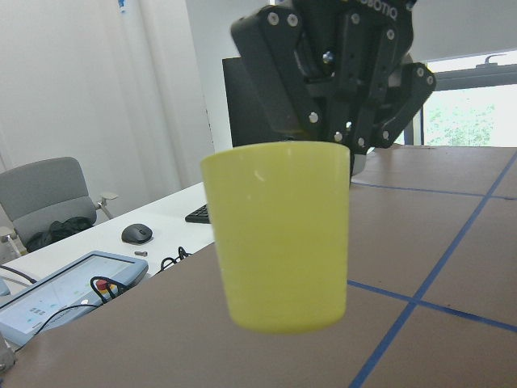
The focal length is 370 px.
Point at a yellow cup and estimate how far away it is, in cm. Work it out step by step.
Pixel: (277, 196)
Endpoints: (275, 143), (275, 332)
Size in the image = 332 - 143 = 189 px
Real size ≈ 7.6 cm
Depth = focal length × real size / size in the image = 370 × 7.6 / 189 = 14.9 cm
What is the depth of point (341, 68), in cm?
18.5
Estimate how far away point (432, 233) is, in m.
0.649
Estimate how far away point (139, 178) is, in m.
2.712
